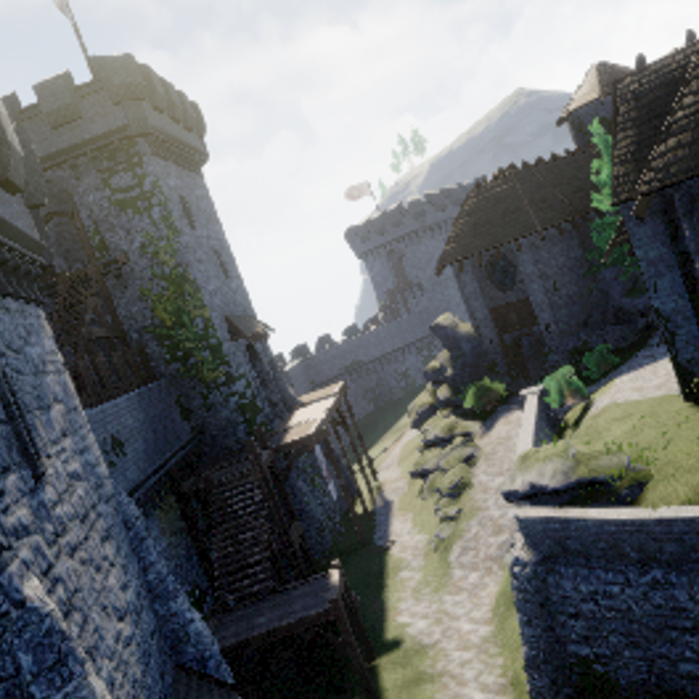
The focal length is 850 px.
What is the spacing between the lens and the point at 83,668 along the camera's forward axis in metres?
10.3

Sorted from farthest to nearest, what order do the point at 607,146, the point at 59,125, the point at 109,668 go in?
1. the point at 607,146
2. the point at 59,125
3. the point at 109,668

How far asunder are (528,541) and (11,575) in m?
12.6

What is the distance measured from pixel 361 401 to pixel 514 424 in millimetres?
39645

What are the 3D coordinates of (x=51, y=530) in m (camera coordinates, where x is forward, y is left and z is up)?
(12.39, 4.28, -2.64)

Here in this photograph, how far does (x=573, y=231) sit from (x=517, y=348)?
6.46m

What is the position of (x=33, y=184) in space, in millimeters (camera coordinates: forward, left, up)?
(19055, 6913, 3609)

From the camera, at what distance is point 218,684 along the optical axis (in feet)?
57.5

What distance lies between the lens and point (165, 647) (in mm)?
17582

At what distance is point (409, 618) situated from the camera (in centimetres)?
2753

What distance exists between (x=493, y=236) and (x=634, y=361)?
10.9 metres

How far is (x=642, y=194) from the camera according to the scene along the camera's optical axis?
61.6 ft

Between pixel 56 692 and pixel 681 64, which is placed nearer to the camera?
pixel 56 692

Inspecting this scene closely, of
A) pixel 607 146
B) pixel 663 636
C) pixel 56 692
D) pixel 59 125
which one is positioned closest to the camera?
pixel 56 692

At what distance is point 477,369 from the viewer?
4461cm

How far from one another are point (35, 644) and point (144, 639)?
628cm

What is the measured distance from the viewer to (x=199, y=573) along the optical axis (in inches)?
1206

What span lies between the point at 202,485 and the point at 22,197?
46.3 feet

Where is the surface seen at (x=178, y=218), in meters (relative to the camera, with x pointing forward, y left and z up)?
(37.54, 7.38, 5.67)

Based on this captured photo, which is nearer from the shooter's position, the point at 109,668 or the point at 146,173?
the point at 109,668

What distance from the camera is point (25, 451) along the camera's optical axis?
41.0 feet

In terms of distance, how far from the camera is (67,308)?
114 feet

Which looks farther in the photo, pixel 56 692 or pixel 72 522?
pixel 72 522
